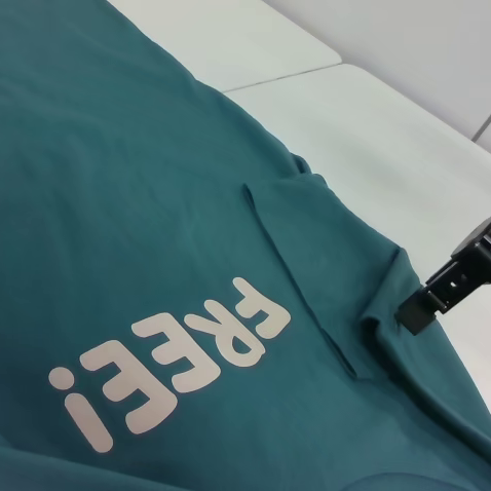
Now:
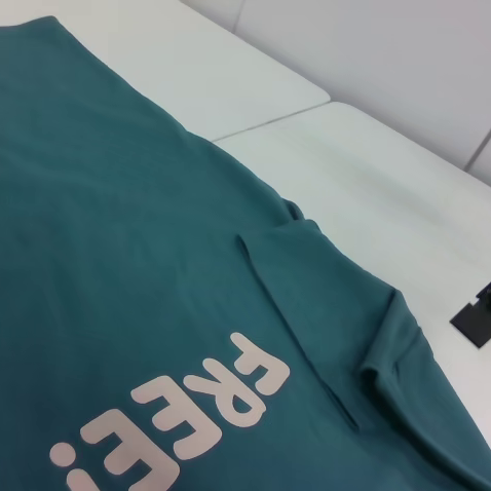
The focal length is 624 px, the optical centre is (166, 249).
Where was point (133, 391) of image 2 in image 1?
[133, 325]
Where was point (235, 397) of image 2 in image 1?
[235, 338]
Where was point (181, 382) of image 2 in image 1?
[181, 320]
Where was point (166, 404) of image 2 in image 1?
[166, 339]
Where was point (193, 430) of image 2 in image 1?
[192, 366]
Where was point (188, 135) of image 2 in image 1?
[198, 84]
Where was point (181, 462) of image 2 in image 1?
[179, 395]
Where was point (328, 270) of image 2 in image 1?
[332, 224]
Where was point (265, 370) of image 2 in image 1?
[266, 315]
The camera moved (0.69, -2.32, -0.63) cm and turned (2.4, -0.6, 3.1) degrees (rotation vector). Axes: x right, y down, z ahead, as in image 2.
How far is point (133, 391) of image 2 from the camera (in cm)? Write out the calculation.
Match in image 1: (133, 325)
Lens distortion: small
Without the rotation = (133, 325) rotated by (-2.4, 0.6, -3.1) degrees = (144, 353)
Disparity in y = 353 - 391 = -38 px
Pixels from centre = 353 - 249 = 104 px
Depth = (focal length * move down - pixels from centre * move ahead) / disparity = (624 * (-2.32) - 104 * (-0.63)) / (-38) = (-1447.68 - (-65.52)) / (-38) = -1382.16 / (-38) = 36.4 cm
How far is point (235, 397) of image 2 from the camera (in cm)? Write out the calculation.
Match in image 1: (235, 338)
Lens distortion: small
Without the rotation = (235, 338) rotated by (-2.4, 0.6, -3.1) degrees = (248, 361)
Disparity in y = 361 - 397 = -36 px
Pixels from centre = 361 - 249 = 112 px
Depth = (focal length * move down - pixels from centre * move ahead) / disparity = (624 * (-2.32) - 112 * (-0.63)) / (-36) = (-1447.68 - (-70.56)) / (-36) = -1377.12 / (-36) = 38.3 cm
